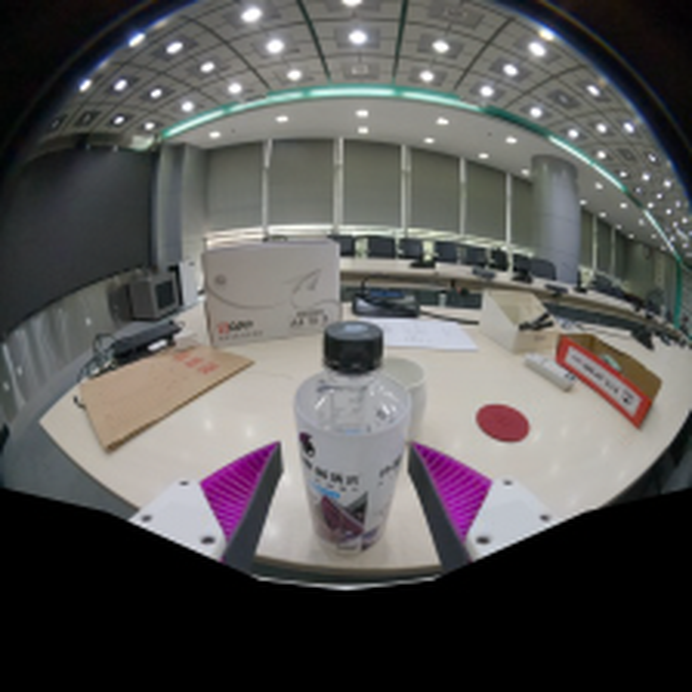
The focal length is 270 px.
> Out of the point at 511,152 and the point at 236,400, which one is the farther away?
the point at 511,152
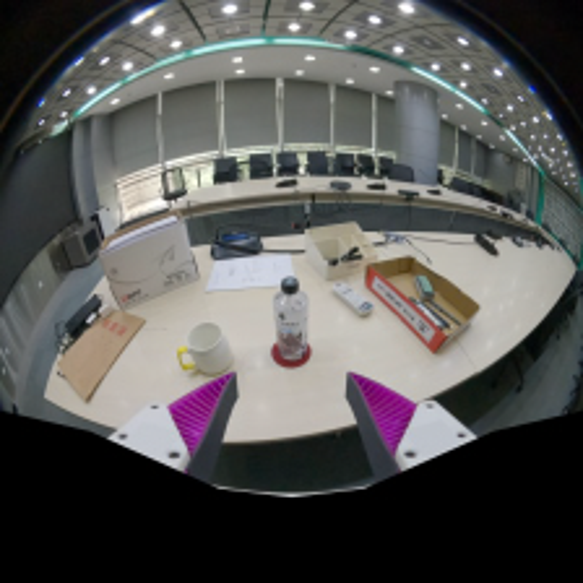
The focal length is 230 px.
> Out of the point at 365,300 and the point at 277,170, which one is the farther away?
the point at 277,170
